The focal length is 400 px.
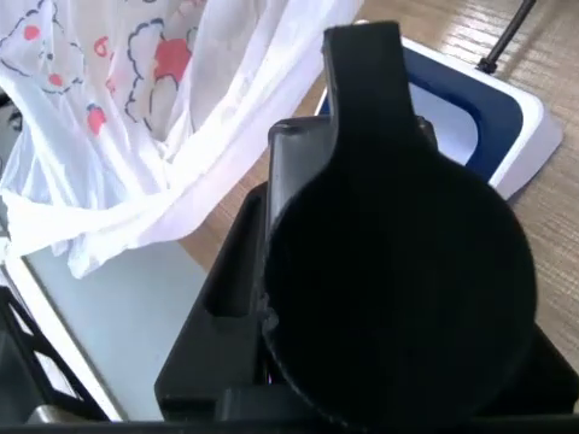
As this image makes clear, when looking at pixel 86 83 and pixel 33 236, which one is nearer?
pixel 33 236

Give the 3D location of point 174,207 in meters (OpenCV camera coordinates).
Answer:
(-0.074, -0.006, 0.257)

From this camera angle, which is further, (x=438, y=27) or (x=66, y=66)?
(x=66, y=66)

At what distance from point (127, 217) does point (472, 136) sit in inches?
8.16

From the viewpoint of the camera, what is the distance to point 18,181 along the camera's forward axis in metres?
0.280

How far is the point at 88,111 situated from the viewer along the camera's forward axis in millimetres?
319

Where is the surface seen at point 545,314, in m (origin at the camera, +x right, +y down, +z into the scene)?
(0.129, 0.049, 0.195)

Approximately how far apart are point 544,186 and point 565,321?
0.222 ft

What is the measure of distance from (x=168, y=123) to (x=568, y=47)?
0.302 metres

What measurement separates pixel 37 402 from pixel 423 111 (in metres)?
0.443

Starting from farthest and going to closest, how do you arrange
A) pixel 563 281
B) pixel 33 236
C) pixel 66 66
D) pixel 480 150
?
pixel 66 66 → pixel 33 236 → pixel 563 281 → pixel 480 150

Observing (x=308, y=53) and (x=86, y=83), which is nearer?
(x=308, y=53)

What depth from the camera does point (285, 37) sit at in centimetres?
28.4

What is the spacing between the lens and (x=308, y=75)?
0.265 m

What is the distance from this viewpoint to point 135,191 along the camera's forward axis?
0.299 metres

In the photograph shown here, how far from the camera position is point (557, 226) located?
0.193 meters

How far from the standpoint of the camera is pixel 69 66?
0.314 meters

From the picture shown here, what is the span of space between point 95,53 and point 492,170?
317 mm

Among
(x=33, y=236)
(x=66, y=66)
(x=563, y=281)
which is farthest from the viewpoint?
(x=66, y=66)

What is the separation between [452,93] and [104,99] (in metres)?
0.287

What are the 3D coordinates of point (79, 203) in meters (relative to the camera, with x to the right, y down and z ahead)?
(-0.142, -0.009, 0.270)

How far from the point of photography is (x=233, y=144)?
25.6 cm

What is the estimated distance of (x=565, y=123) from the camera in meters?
0.191
